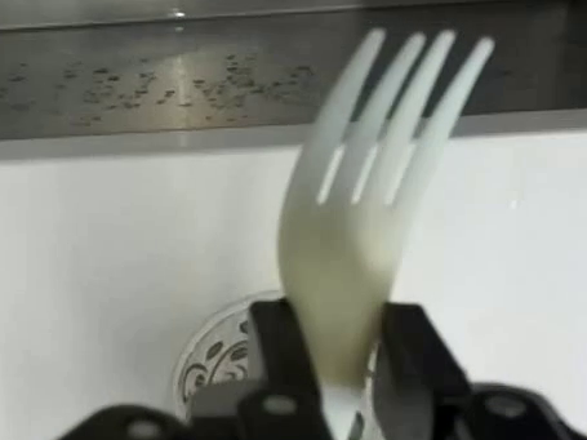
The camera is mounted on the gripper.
Input: What depth would a depth sensor at the camera report for point x=324, y=309? Tell me briefly.
Output: 17.3 cm from the camera.
Input: I need the actual distance from point x=394, y=408 to point x=324, y=309, not the on-screen one. Tell me briefly.
Output: Straight line: 2.7 cm.
Input: Is point x=378, y=309 nearer to the camera than point x=564, y=192, or the other way round? Answer in a sentence.
Output: Point x=378, y=309 is in front.
Input: If I'm looking through this camera, how far away is point x=210, y=234? Tell me briefly.
Output: Roughly 33.1 cm from the viewpoint.
Input: For point x=394, y=408 and point x=194, y=346, which is farther from the camera? Answer in a sentence.
Output: The farther one is point x=194, y=346.
Input: Give me the direct distance from point x=71, y=272 to point x=564, y=192. Tell me briefly.
Output: 17.3 cm or so.
Input: How far does the camera sit from point x=71, y=272? Tell me briefly.
Output: 33.2 cm from the camera.
